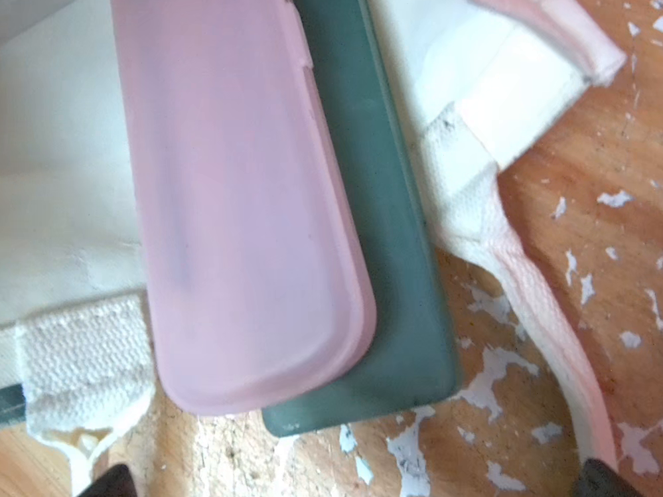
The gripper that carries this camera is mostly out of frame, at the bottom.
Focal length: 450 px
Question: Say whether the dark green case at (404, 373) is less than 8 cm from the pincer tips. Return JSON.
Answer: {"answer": true}

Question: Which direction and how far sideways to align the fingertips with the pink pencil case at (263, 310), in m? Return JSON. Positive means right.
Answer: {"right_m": -0.030}

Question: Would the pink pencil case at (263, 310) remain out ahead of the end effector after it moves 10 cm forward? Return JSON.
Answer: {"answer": false}

